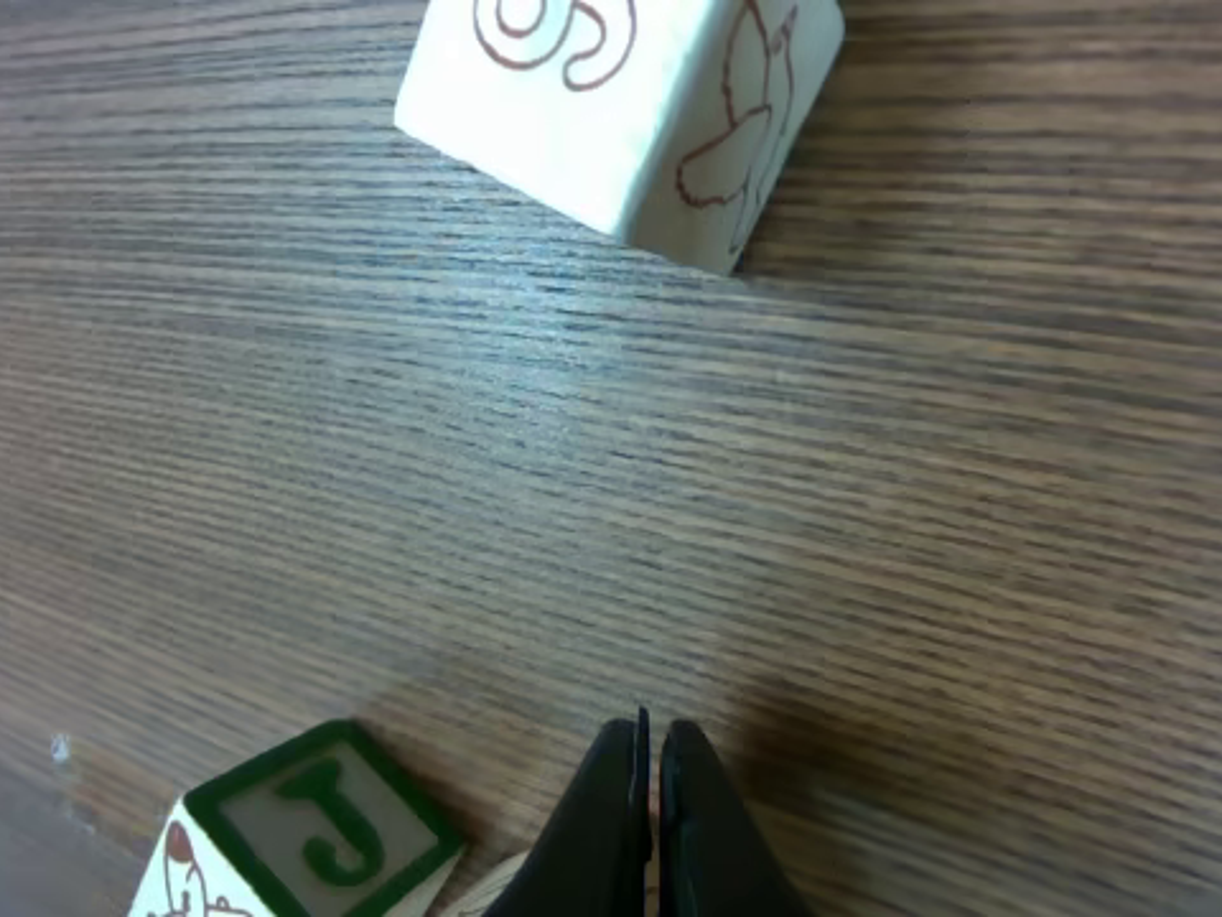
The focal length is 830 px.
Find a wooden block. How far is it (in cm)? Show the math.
Pixel: (309, 836)
Opposite edges: (171, 818), (444, 818)
Apparent span = 444 - 171 = 273 px
Actual span ~ 3.6 cm
Depth = focal length * actual span / apparent span = 830 * 3.6 / 273 = 10.9 cm
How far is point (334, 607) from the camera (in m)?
0.132
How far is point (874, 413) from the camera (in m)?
0.094
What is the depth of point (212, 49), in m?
0.133
